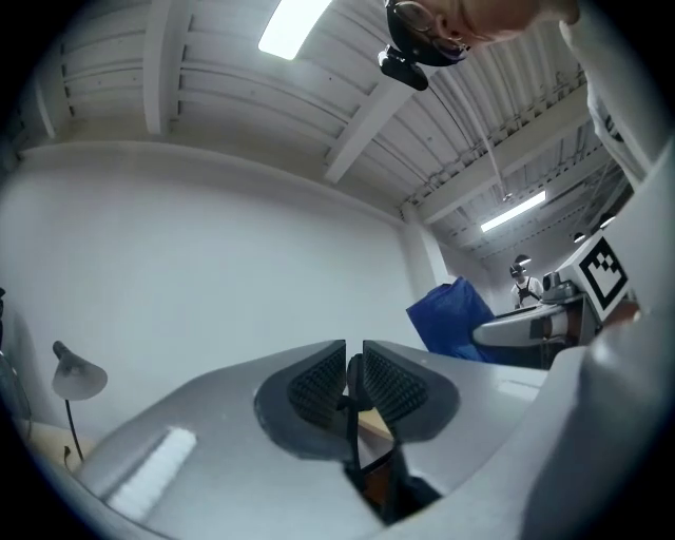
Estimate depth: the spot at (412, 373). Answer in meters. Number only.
0.062

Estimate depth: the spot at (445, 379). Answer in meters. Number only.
0.055

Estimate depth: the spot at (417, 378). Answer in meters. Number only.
0.060

